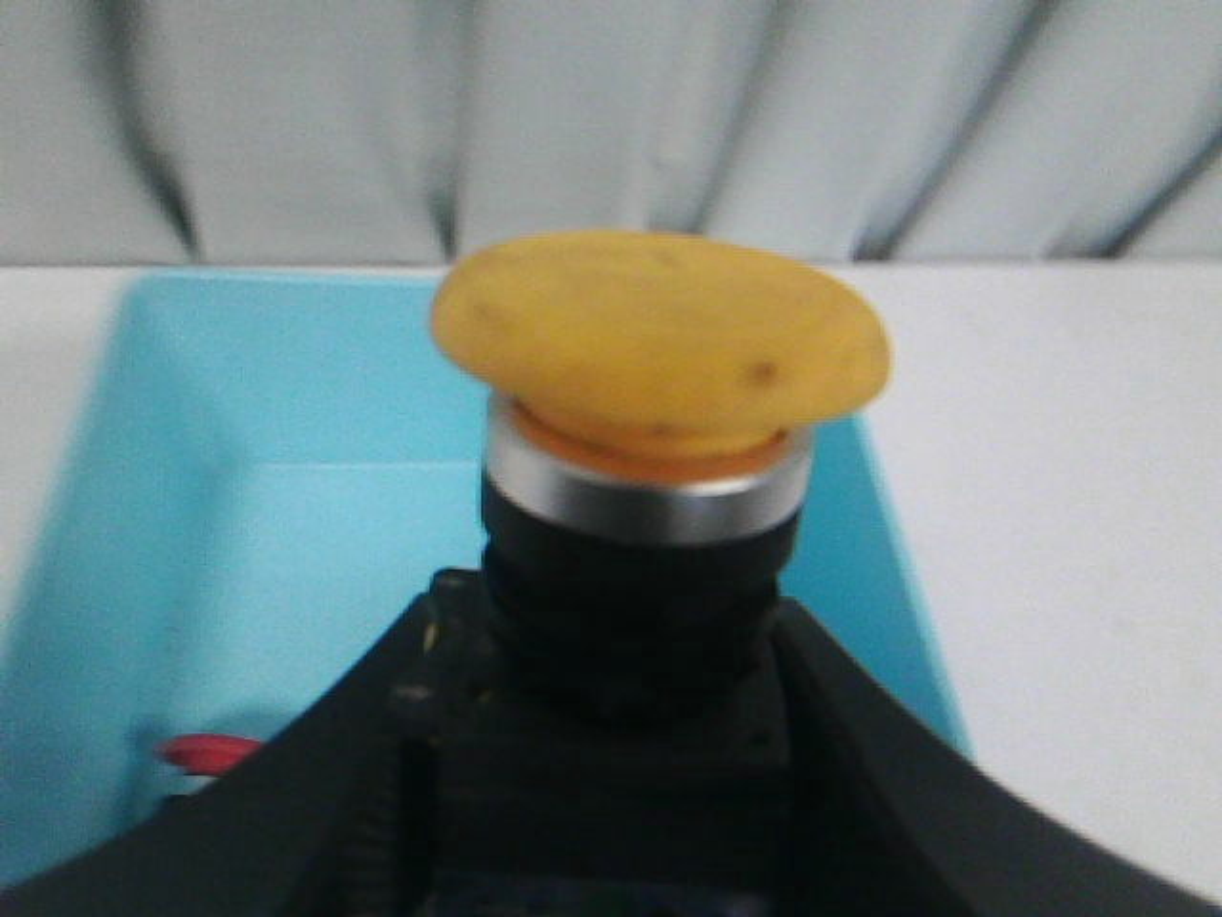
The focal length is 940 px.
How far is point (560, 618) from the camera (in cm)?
9.1
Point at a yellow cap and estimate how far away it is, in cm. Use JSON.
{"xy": [663, 348], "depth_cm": 8.0}
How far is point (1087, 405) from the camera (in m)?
0.474
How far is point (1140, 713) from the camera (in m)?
0.376
